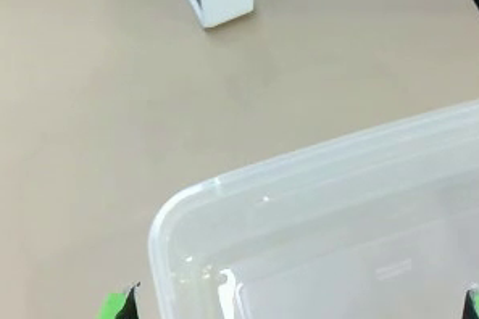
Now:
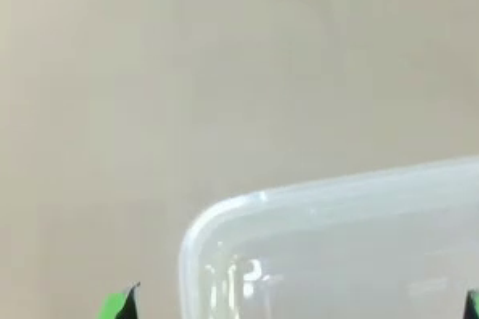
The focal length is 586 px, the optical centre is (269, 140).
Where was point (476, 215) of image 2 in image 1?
[428, 198]
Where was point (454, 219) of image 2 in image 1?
[408, 206]
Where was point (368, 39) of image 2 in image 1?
[301, 66]
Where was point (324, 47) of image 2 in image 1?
[264, 79]
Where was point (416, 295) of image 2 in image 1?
[387, 280]
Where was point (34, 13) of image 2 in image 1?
[4, 88]
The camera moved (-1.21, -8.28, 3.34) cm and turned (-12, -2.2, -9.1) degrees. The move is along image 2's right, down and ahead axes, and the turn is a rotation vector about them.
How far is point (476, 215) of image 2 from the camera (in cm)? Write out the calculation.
In image 1: (428, 198)
Lens distortion: too large to triangulate
Estimated depth: about 41.5 cm
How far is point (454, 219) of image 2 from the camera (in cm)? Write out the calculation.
In image 1: (408, 206)
Lens distortion: too large to triangulate
Estimated depth: about 41.4 cm
